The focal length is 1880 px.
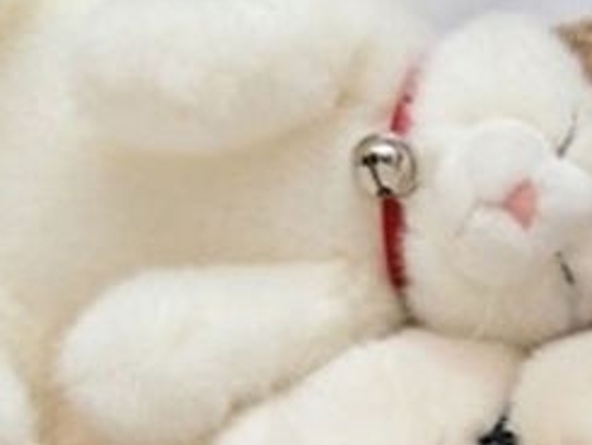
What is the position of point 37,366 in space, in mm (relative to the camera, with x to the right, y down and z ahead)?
(-142, 79, 1030)

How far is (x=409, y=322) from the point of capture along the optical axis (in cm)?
105

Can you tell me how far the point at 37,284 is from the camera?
1.03 metres

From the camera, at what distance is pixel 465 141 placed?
3.23 feet

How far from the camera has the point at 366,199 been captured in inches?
40.2

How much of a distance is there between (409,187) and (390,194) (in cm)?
1

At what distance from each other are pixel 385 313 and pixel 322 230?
0.06 meters

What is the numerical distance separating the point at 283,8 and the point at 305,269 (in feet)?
0.47

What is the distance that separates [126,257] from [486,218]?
0.20 m

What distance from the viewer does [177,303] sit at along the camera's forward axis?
0.98m

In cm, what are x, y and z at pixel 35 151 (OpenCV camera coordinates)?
(-14, -4, 104)

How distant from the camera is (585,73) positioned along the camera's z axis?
3.36ft

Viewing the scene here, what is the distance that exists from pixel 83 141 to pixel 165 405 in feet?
0.53

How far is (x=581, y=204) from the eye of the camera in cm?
97

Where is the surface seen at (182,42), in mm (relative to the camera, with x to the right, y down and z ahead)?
(-58, -91, 952)

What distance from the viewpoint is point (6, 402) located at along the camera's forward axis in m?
0.96

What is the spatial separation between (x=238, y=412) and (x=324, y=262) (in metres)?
0.10

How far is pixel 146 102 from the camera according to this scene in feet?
3.14
